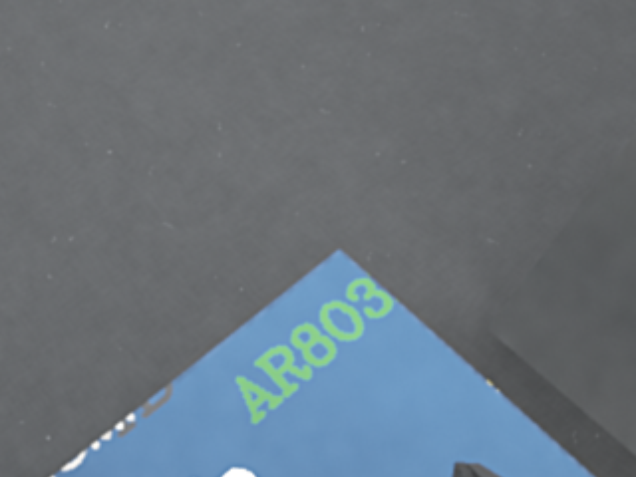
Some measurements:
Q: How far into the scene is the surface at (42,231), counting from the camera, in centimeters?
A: around 87.9 cm
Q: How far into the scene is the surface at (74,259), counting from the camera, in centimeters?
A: around 86.1 cm
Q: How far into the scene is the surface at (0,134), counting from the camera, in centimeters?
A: around 96.0 cm
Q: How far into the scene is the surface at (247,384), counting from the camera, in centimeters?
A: around 17.4 cm
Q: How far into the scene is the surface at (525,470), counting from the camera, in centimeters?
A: around 17.1 cm
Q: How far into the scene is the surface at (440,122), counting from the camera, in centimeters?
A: around 103.2 cm
